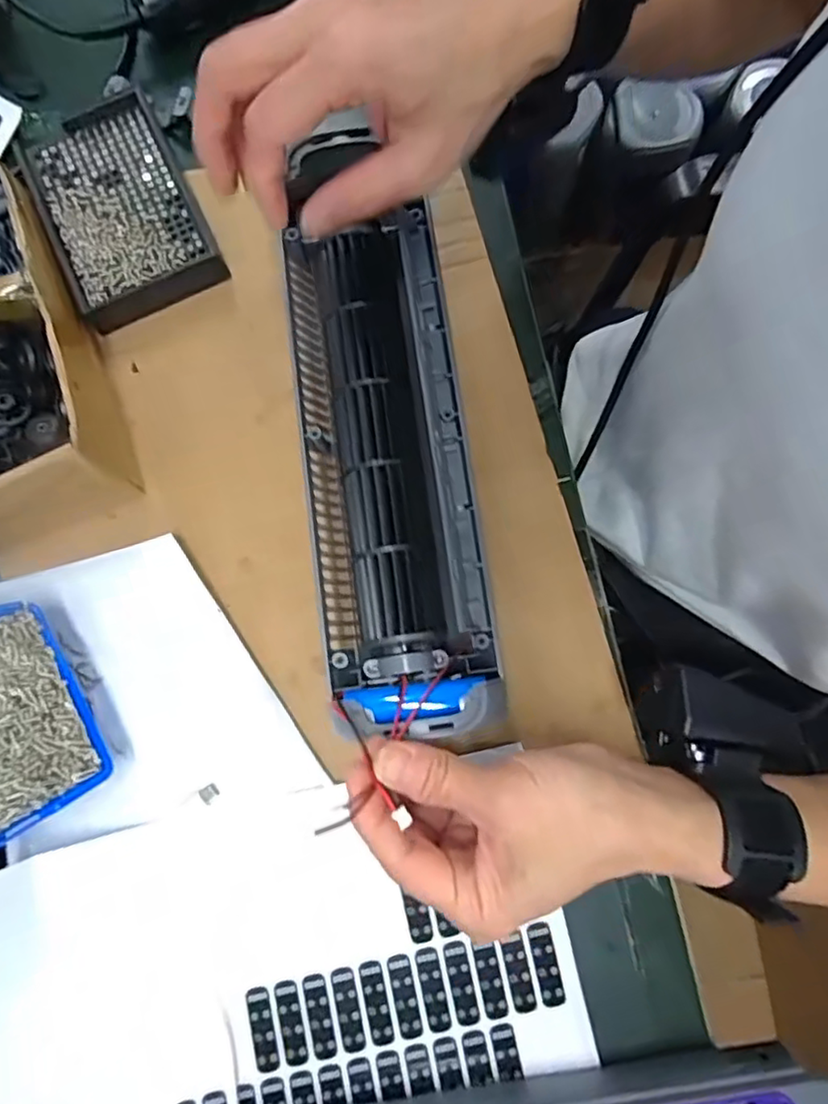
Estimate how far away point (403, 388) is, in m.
0.306
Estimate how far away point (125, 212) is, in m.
0.386
